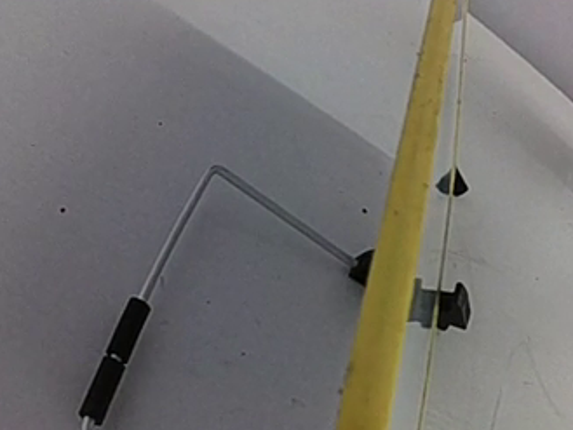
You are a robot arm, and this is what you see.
From the camera, how far is the point at [337, 322]? Answer: Somewhere near 307 mm.
Can you estimate how far the point at [359, 176] is from the point at [211, 122]? Answer: The distance is about 101 mm.
Which is nearer to us in this shot, the point at [497, 75] or the point at [108, 79]? Answer: The point at [108, 79] sits closer.
